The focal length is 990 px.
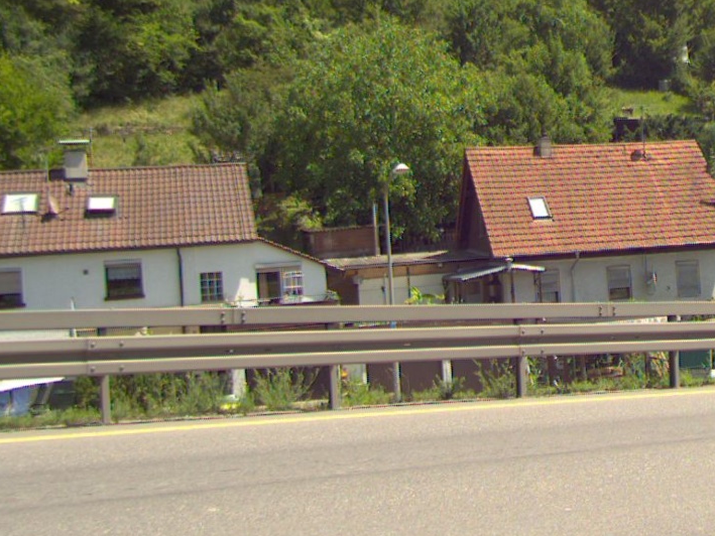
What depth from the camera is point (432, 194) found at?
47095mm

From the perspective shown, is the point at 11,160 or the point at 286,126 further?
the point at 286,126

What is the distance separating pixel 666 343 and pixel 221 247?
2780 centimetres

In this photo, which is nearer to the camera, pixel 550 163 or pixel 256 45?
pixel 550 163

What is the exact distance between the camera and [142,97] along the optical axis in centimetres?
6703

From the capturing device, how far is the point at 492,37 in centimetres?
6684

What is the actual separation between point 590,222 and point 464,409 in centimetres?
3142

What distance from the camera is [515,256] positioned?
37.8 meters

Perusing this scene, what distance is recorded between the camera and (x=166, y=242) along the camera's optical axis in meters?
37.3

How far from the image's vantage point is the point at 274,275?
37824 mm

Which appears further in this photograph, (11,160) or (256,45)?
(256,45)

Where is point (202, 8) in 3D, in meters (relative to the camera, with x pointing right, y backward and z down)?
(-10.47, -72.35, -17.42)

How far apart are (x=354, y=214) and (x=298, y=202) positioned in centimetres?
262

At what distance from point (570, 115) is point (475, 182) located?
18082 millimetres

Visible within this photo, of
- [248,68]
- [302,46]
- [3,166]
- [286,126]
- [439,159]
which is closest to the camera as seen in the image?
[3,166]

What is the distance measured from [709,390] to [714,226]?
3161cm

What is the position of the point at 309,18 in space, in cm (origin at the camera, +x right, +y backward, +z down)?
(-276, -6217, -1470)

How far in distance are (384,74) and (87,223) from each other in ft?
49.8

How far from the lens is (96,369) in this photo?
9027 mm

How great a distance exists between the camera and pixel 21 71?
48072 millimetres

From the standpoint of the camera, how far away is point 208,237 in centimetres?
3745

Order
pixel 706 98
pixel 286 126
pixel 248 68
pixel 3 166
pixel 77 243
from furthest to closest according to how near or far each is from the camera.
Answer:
1. pixel 706 98
2. pixel 248 68
3. pixel 286 126
4. pixel 3 166
5. pixel 77 243

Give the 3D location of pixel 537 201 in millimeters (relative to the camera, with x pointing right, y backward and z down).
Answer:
(7226, -39477, -2586)
